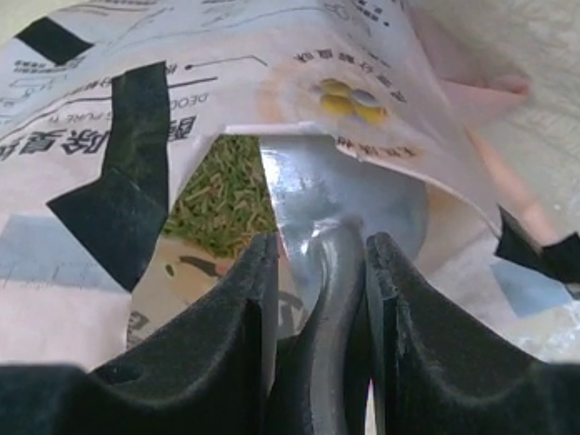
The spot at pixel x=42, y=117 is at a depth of 8 in.
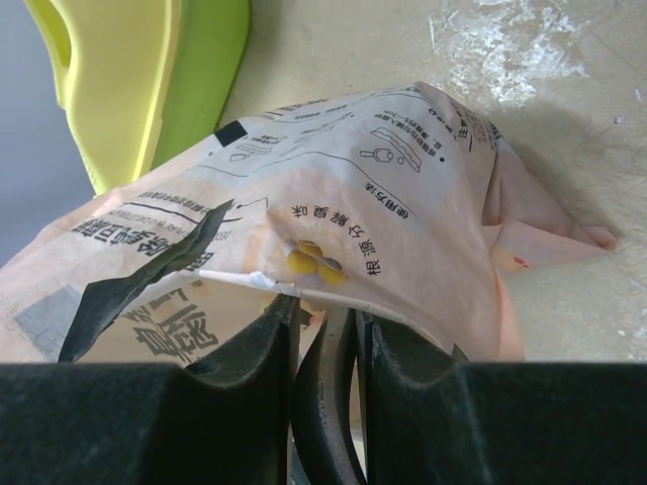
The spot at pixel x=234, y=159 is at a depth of 7 in.
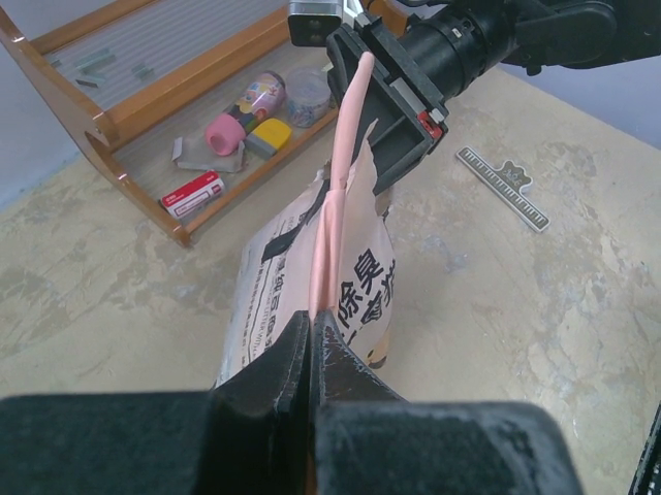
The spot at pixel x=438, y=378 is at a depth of 16 in.
